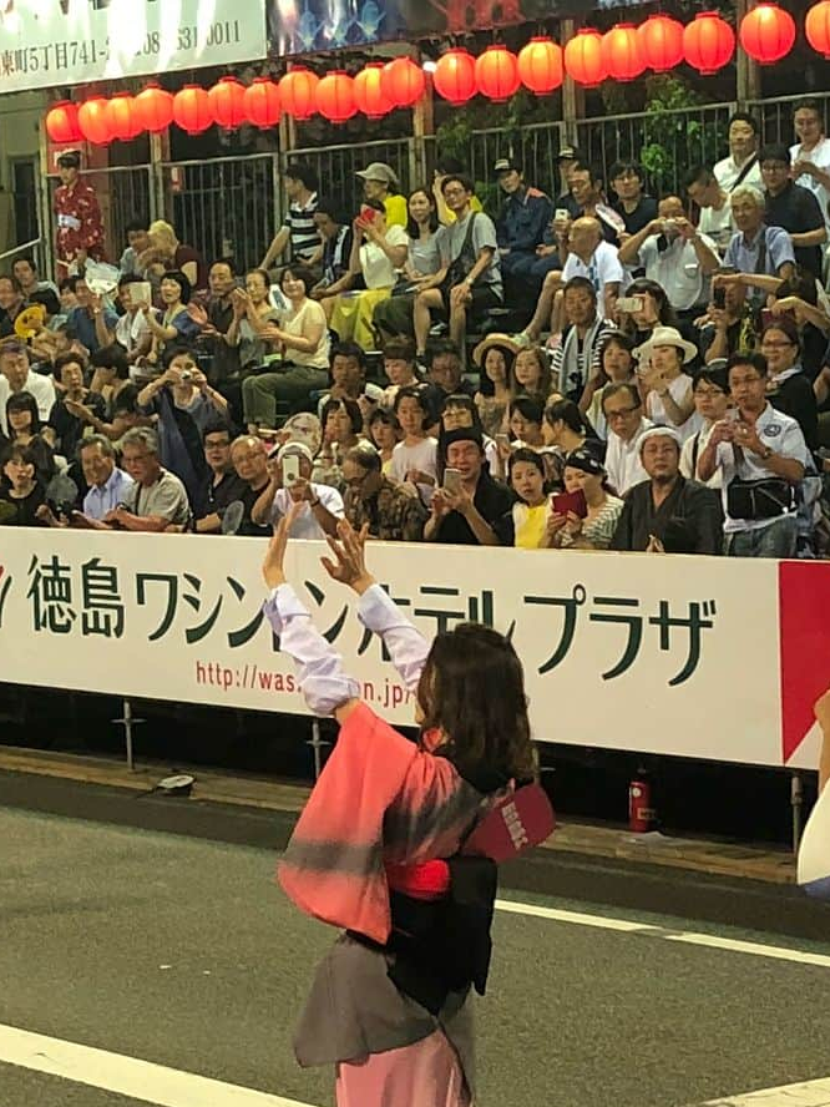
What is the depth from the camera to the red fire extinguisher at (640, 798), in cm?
1450.0
